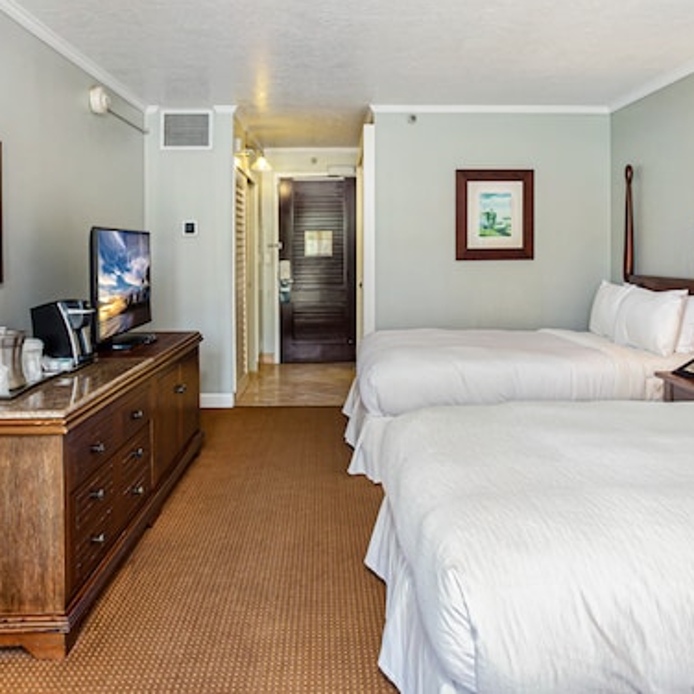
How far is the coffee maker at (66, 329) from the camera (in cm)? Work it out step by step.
Edge pixels: (72, 299), (72, 366)
Physical span ≈ 30.2 cm
Apparent span = 366 - 299 = 67 px
Focal length ≈ 680 px
Distance = focal length × physical span / apparent span = 680 × 30.2 / 67 = 306.5 cm
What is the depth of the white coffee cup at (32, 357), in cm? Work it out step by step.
Edge pixels: (32, 337), (32, 383)
Physical span ≈ 18.1 cm
Apparent span = 383 - 337 = 46 px
Distance = focal length × physical span / apparent span = 680 × 18.1 / 46 = 267.6 cm
